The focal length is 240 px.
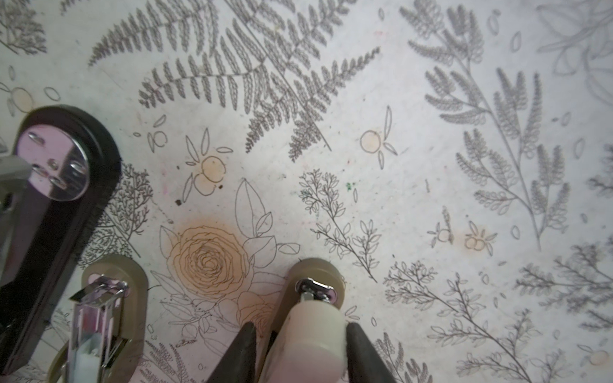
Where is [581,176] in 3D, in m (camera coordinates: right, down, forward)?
(0.112, -0.006, 0.098)

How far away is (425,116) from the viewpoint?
94mm

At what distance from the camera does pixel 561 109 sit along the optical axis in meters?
0.092

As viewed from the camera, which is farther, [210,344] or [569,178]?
[210,344]

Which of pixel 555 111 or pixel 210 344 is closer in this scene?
pixel 555 111

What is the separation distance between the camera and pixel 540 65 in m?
0.088

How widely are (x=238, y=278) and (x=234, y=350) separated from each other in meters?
0.042

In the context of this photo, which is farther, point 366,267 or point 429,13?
point 366,267

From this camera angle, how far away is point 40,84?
0.309 ft

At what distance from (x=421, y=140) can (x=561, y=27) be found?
56 millimetres

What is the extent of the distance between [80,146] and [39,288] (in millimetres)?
75

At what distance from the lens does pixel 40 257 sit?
0.340ft

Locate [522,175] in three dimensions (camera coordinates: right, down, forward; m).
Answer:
(0.089, -0.006, 0.098)

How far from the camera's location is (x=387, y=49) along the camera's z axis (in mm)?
88

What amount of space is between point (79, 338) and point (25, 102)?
99 mm

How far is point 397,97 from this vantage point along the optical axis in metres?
0.092

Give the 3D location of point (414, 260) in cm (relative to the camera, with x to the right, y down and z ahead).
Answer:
(5.0, 3.0, 10.9)

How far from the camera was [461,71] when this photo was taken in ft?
0.293

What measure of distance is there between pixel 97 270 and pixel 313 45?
0.131m

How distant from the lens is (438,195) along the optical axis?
101 millimetres
